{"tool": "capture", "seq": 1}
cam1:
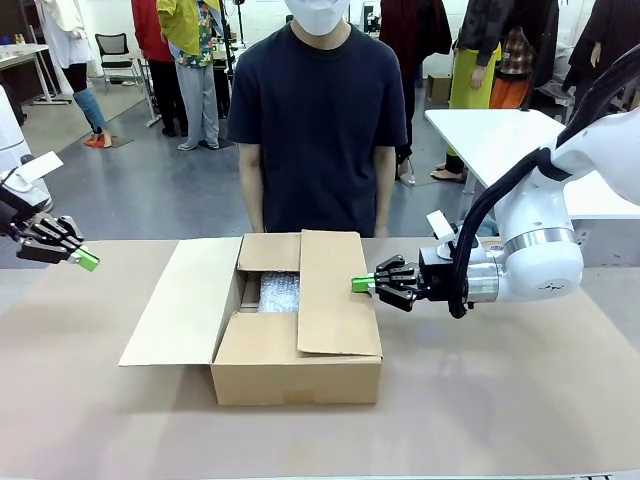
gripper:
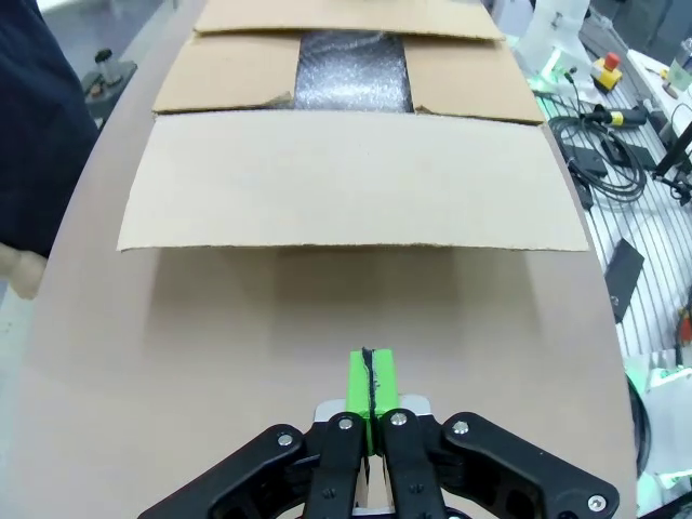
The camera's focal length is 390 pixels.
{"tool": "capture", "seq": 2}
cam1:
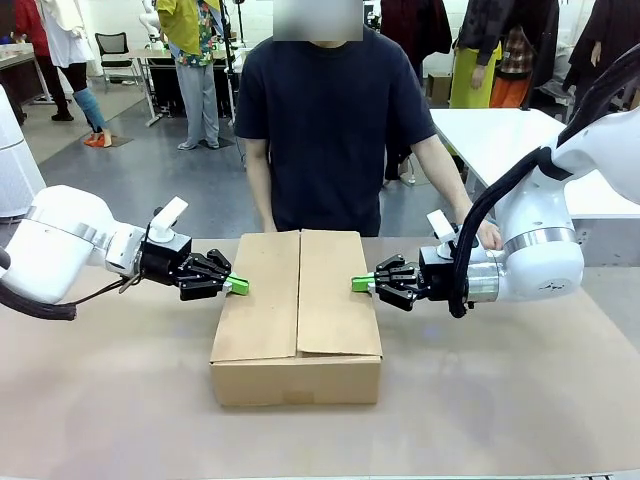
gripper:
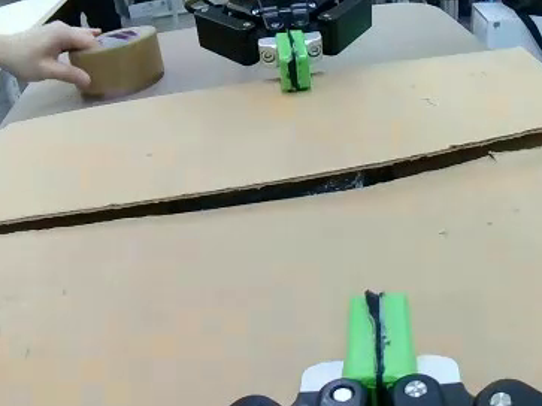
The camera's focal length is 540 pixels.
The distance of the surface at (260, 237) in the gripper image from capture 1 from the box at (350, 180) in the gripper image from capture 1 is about 2.9 inches.
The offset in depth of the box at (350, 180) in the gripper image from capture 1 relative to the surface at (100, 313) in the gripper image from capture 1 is -1.8 inches.
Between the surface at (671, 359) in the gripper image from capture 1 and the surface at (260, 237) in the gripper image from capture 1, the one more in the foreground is the surface at (260, 237) in the gripper image from capture 1.
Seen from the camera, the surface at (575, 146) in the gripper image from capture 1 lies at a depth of 25.2 inches.
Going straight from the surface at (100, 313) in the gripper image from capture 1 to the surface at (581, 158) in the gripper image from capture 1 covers 30.7 inches.
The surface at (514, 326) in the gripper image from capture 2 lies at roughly 6.4 inches from the camera.
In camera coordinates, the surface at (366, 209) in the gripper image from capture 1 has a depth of 10.0 inches.
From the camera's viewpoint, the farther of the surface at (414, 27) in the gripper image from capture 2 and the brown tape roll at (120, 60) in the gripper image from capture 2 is the surface at (414, 27) in the gripper image from capture 2.
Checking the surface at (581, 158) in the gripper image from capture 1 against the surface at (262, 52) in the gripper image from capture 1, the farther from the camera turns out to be the surface at (581, 158) in the gripper image from capture 1.
